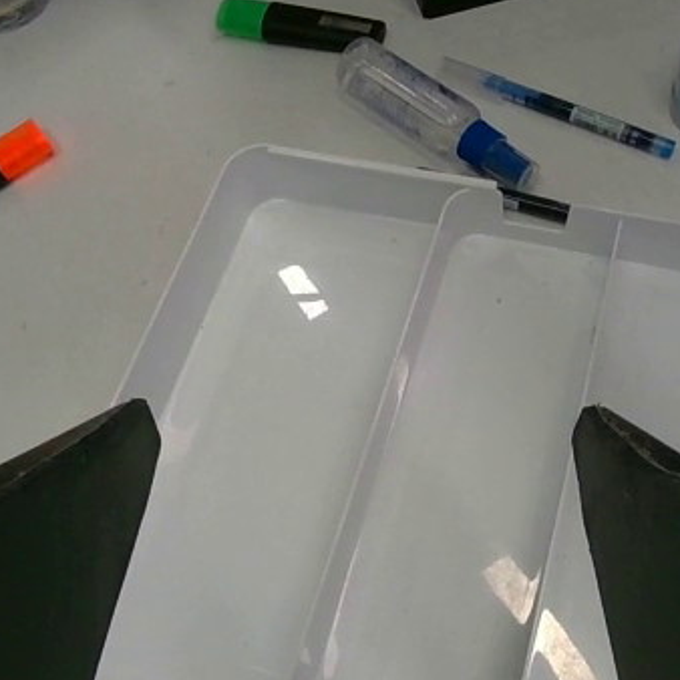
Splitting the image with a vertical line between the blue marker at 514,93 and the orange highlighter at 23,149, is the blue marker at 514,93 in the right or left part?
Right
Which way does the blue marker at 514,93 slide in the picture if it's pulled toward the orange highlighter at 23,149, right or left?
Left
